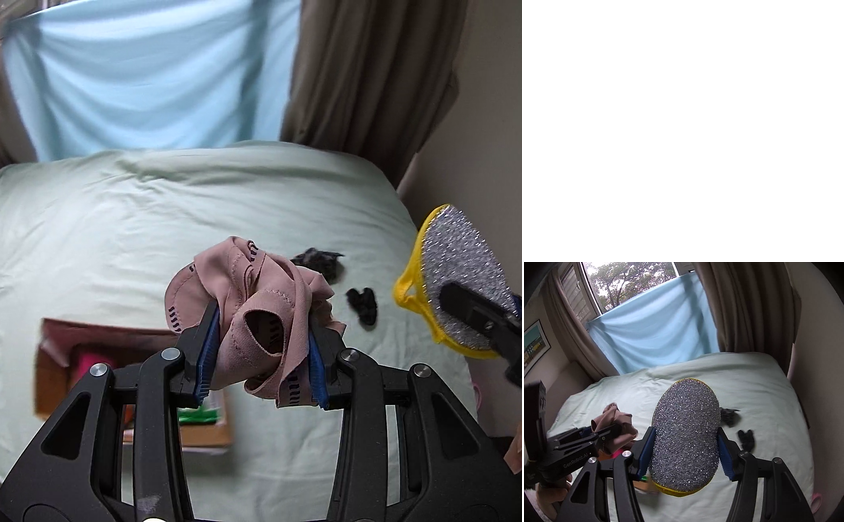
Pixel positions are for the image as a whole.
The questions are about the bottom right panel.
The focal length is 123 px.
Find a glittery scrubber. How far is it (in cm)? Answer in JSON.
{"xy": [685, 434], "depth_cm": 9.9}
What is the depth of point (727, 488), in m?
0.279
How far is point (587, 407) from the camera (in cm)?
87.1
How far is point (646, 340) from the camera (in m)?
0.964
